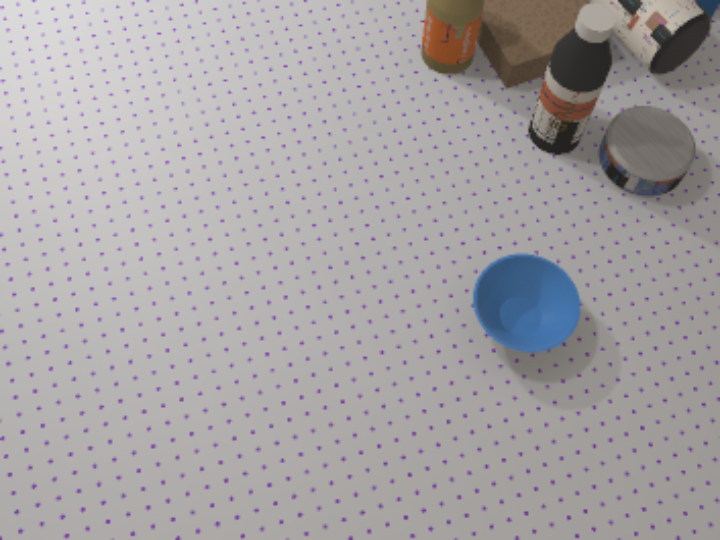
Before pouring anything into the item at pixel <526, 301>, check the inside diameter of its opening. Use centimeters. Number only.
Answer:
8.6
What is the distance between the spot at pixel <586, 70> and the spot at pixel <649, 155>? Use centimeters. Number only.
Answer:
11.4
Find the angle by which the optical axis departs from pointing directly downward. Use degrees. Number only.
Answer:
28
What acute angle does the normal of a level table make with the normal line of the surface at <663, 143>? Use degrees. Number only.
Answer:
0
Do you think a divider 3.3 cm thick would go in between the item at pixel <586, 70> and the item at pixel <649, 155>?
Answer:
No.
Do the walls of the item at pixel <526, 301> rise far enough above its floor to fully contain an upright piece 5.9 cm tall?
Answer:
No.
